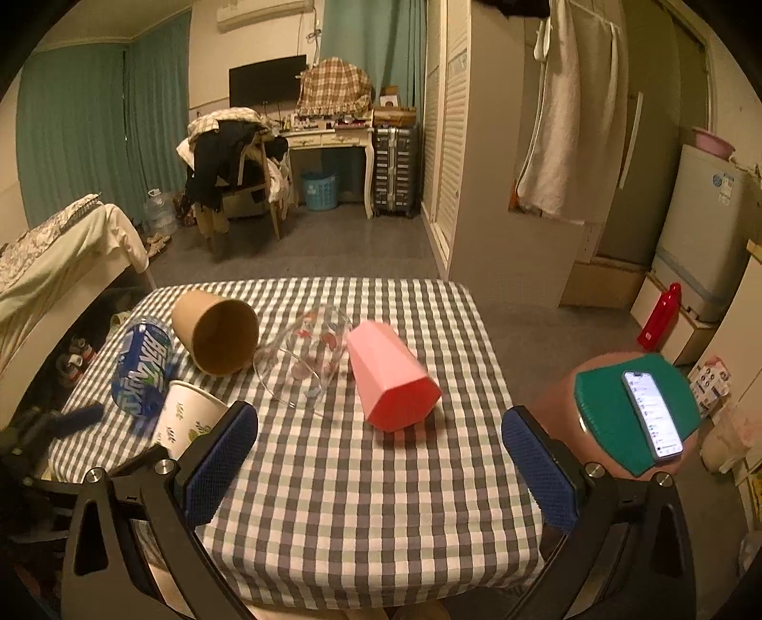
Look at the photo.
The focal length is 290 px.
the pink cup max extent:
107 millimetres
